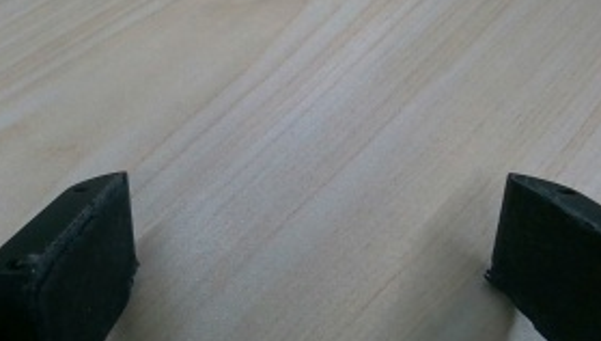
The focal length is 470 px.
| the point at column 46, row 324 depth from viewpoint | 5.8 cm |
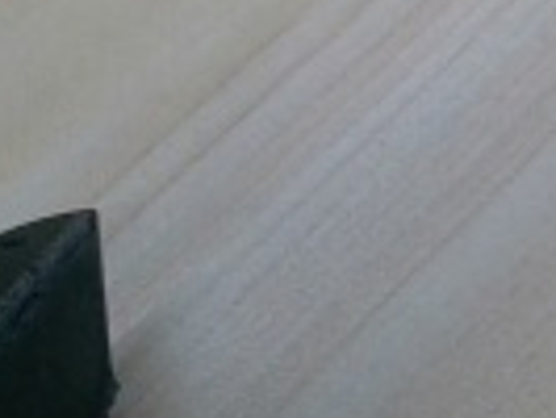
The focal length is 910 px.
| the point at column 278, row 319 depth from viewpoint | 11.1 cm |
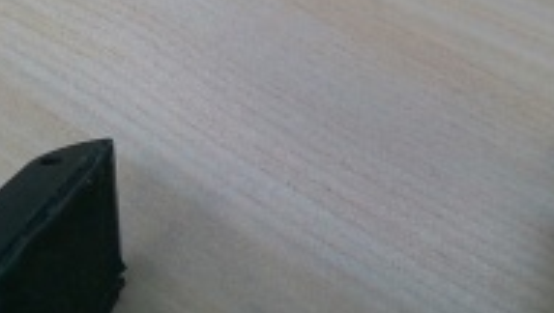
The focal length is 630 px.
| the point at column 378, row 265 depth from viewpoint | 10.6 cm |
